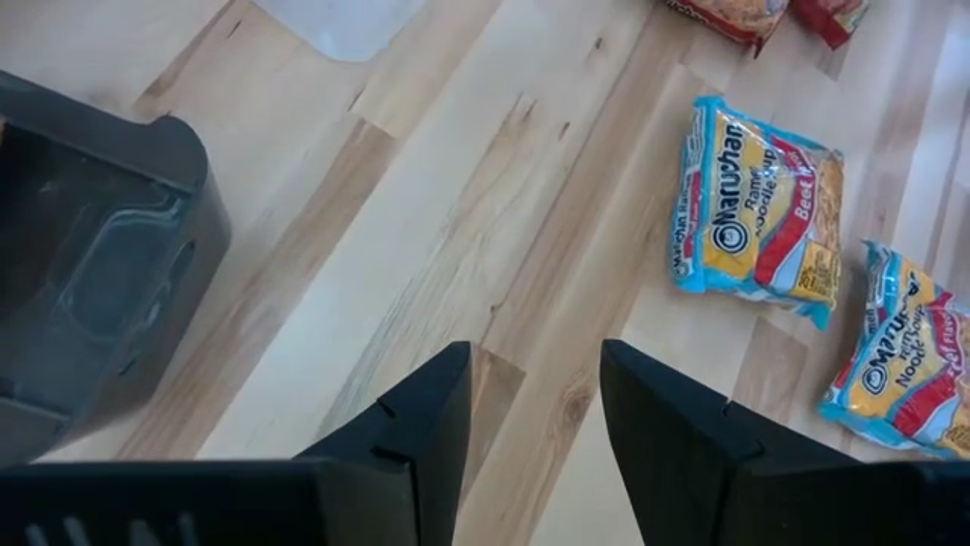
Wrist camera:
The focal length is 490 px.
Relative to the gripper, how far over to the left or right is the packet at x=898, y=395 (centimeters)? right 26.3
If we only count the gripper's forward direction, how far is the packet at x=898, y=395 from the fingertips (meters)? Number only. 0.183
